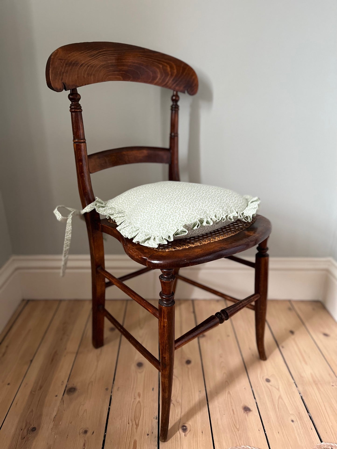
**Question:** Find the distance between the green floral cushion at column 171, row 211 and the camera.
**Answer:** 0.860 m.

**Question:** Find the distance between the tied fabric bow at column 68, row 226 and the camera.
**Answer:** 0.988 m.

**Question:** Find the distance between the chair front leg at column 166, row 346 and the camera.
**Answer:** 0.866 m.

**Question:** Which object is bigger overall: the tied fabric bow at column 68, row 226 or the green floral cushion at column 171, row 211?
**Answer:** The green floral cushion.

